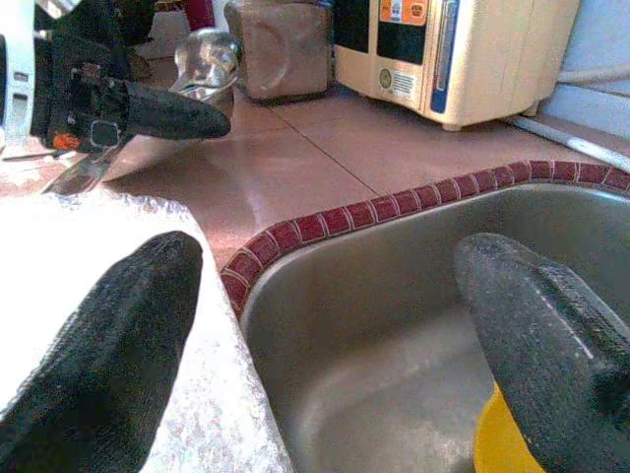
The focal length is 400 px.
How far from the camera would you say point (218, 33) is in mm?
304

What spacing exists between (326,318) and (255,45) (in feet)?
1.06

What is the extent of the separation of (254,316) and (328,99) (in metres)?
0.35

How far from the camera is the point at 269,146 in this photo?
37.8 centimetres

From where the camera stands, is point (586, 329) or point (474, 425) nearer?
point (586, 329)

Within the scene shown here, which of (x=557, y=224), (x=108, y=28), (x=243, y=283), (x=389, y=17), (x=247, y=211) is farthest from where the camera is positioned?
(x=108, y=28)

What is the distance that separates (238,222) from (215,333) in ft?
0.40

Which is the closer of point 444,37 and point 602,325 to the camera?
point 602,325

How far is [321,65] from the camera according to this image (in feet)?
1.56

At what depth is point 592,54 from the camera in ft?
1.22

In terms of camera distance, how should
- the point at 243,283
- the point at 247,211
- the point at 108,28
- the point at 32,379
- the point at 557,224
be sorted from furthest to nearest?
the point at 108,28
the point at 557,224
the point at 247,211
the point at 243,283
the point at 32,379

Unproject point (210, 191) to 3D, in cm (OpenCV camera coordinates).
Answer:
(-7.9, -3.0, 30.4)

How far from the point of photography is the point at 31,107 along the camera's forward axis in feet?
0.64

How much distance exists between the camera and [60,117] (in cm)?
20.4

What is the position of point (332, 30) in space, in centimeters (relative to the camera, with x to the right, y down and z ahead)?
(2.4, -24.0, 47.0)

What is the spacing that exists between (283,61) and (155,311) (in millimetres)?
442

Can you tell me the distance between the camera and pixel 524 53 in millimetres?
341

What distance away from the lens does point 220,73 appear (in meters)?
0.30

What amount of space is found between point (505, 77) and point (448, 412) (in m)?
0.29

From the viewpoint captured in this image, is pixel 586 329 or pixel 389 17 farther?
pixel 389 17

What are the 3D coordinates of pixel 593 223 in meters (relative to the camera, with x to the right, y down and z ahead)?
(0.222, -0.006, 0.309)

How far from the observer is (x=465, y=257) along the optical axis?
9.5cm

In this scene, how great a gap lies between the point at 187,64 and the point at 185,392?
0.833 ft
